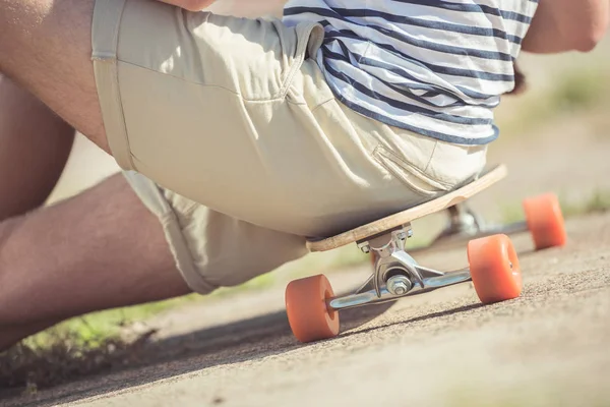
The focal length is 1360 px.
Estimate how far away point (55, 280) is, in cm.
154.5
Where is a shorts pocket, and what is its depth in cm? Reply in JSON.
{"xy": [409, 173], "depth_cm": 139.6}
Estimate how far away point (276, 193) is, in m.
1.369
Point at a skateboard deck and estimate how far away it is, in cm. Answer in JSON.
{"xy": [411, 212], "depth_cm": 138.1}
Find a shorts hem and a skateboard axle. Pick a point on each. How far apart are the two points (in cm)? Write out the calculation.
Shorts hem: at (170, 231), depth ≈ 150.3 cm
Skateboard axle: at (394, 273), depth ≈ 142.3 cm
Gap across the image ≈ 24.6 cm
Depth gap = 150.3 − 142.3 = 8.0 cm
Straight-line distance = √(gap across the image² + depth gap²) = √(24.6² + 8.0²) = 25.9 cm
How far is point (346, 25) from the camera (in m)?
1.394
